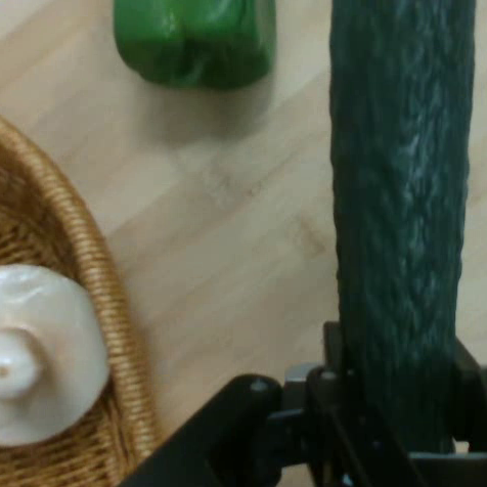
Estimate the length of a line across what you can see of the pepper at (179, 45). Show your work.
Physical span ≈ 7.5 cm
Opposite edges: (116, 45), (275, 45)
Span in the image = 275 - 116 = 159 px
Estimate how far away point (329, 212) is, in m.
0.299
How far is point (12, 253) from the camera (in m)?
0.313
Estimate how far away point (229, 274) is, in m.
0.302
